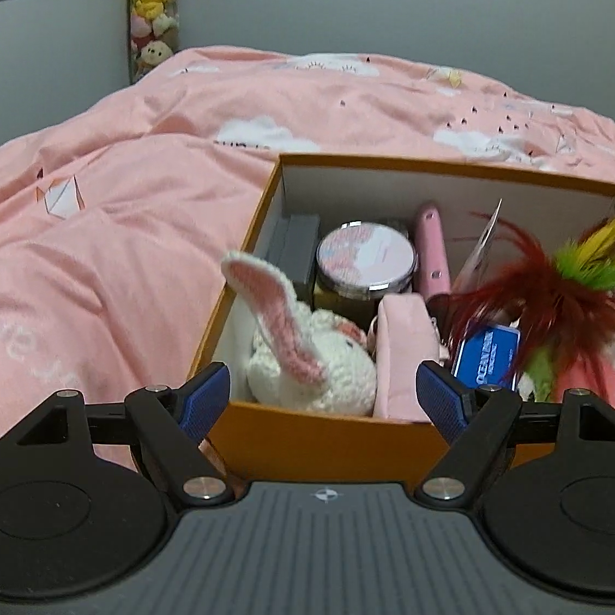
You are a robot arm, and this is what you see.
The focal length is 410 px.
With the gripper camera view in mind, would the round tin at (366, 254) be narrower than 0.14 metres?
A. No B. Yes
B. Yes
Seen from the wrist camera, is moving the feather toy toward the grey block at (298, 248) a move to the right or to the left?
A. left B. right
A. left
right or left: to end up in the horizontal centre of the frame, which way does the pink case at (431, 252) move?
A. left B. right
A. left
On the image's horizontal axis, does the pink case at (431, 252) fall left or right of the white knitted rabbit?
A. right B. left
A. right
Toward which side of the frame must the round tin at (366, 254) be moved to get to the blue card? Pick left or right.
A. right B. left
A. right
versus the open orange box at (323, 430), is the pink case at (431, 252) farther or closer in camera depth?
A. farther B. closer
A. farther
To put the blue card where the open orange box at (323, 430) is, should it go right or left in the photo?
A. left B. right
A. left
